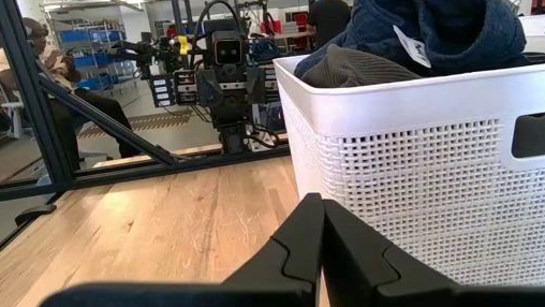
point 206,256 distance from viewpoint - 0.444 metres
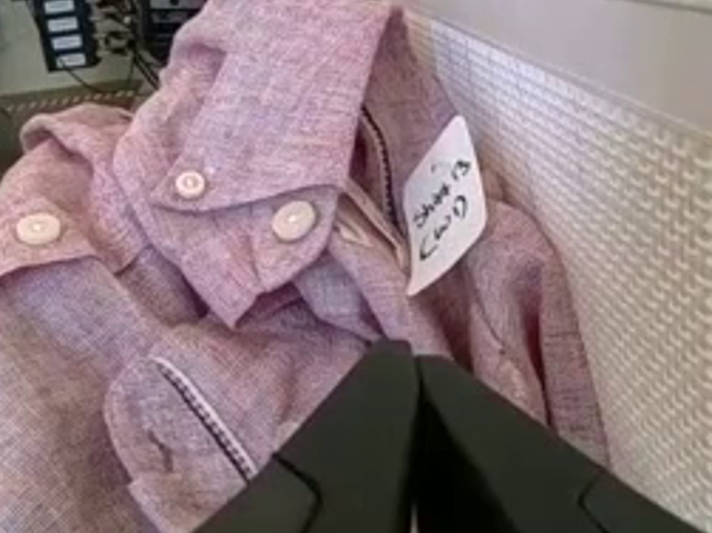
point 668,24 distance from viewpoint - 0.163 metres
